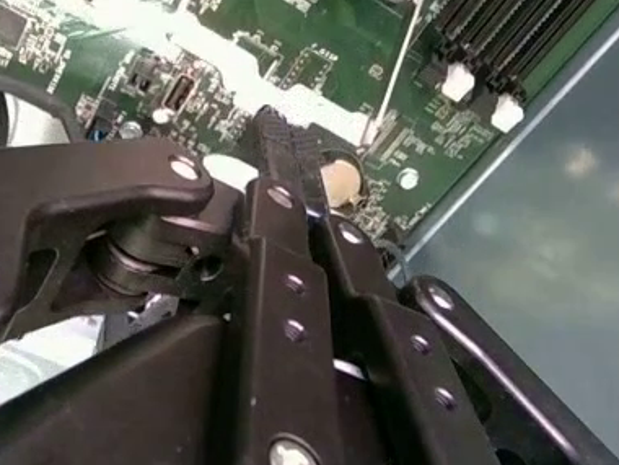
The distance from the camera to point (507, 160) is twenty-three centimetres.
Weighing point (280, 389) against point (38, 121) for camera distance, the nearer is point (280, 389).
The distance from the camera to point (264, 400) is seven centimetres.
